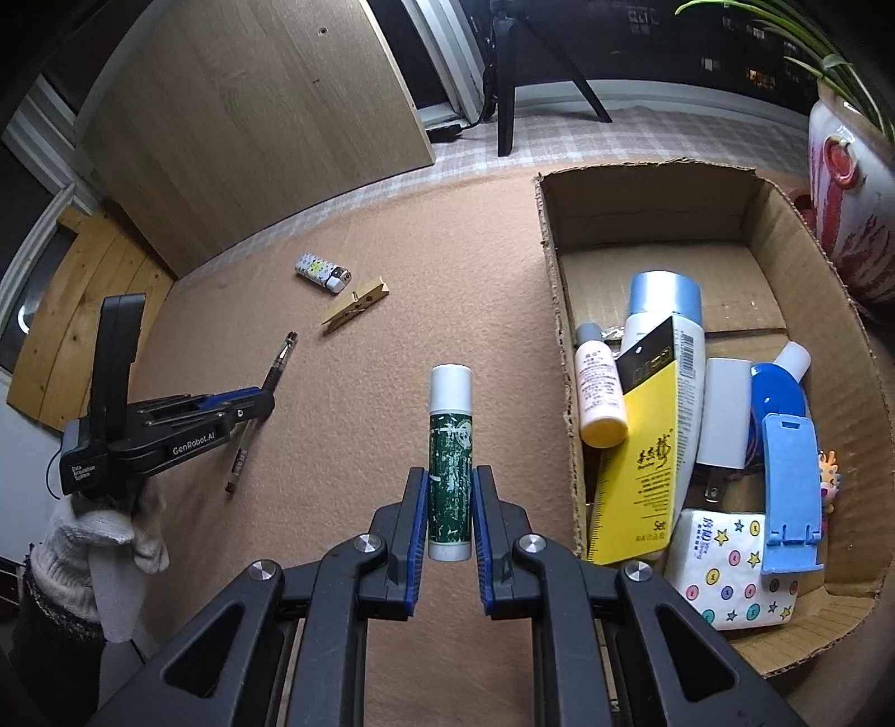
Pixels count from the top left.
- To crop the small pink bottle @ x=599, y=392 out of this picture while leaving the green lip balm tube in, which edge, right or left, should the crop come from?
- Right.
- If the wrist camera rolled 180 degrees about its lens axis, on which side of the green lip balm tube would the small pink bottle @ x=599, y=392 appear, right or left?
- Left.
